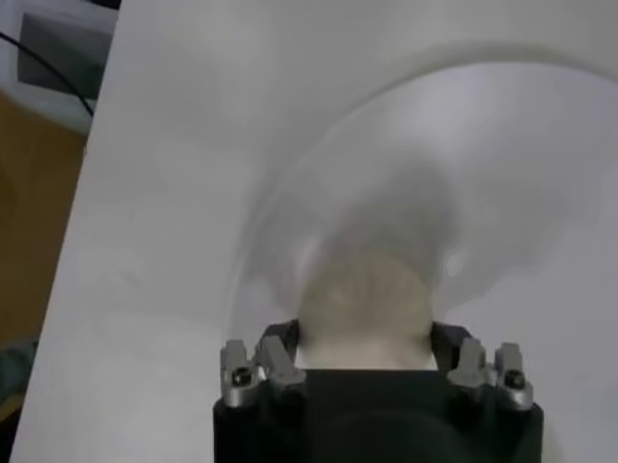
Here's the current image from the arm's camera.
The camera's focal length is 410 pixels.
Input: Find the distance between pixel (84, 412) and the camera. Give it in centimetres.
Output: Looks like 26.0 cm.
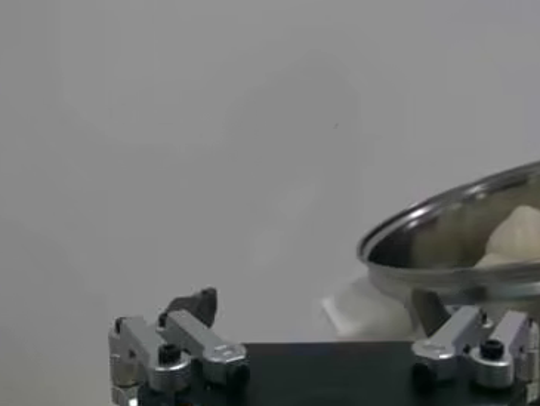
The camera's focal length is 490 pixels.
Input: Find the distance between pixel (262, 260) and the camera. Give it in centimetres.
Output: Looks like 66.3 cm.
